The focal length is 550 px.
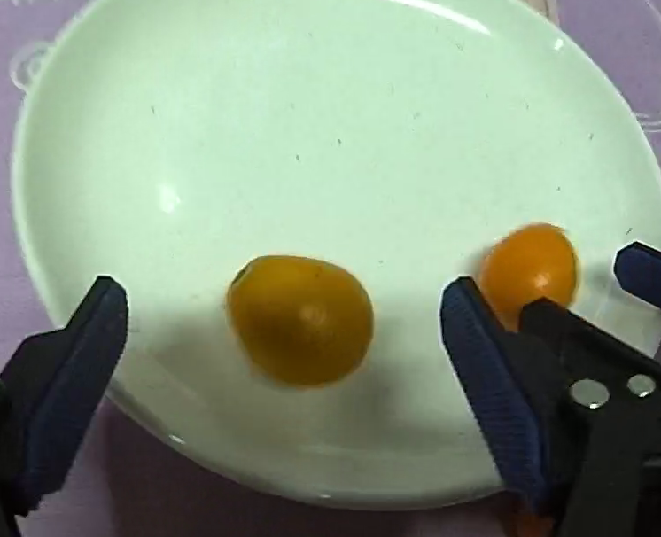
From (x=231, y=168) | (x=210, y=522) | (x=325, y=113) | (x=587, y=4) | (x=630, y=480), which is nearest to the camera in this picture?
(x=630, y=480)

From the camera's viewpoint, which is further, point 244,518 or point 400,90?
point 400,90

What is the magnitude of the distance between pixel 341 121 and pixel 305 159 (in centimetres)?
2.6

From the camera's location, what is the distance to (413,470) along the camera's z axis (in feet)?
0.474

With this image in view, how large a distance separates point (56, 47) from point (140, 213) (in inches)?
2.79

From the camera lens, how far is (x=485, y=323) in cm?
10.1

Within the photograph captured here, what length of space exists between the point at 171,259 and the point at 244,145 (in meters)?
0.056

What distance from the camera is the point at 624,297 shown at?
7.43 inches

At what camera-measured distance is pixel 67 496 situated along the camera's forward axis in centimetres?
14.1

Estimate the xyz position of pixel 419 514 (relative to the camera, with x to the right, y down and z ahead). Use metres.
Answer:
(0.029, 0.081, 0.163)

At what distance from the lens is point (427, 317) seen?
0.617ft

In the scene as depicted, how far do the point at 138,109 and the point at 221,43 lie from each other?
5.2 cm

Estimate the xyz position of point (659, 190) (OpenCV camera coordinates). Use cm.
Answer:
(14.1, -2.5, 20.1)

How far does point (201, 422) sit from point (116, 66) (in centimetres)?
14.1

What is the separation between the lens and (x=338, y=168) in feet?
0.687

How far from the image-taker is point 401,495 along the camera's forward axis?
0.132 metres

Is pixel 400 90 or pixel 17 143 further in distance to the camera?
pixel 400 90

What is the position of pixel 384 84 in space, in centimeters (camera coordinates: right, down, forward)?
(2.5, -8.1, 23.2)

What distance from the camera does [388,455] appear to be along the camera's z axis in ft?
0.509

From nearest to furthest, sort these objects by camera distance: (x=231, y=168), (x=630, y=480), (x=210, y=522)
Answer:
(x=630, y=480) → (x=210, y=522) → (x=231, y=168)

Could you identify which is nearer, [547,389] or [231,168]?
[547,389]

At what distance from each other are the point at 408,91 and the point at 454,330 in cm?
15.1

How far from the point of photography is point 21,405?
7.2 cm
